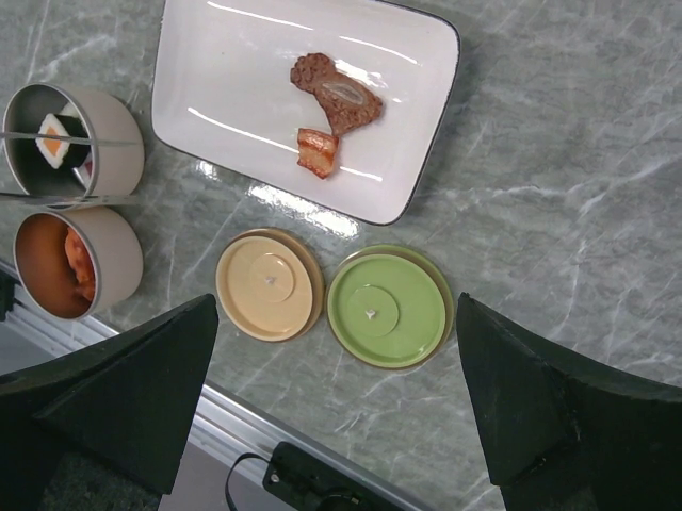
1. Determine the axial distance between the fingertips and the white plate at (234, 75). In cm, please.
26.9 cm
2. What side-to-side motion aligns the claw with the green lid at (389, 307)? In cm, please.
right: 4.0 cm
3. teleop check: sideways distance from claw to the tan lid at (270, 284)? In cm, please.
left: 7.1 cm
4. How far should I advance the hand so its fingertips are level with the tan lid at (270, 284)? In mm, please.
151 mm
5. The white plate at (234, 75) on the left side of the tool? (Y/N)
Y
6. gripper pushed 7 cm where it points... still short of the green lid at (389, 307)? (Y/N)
Y
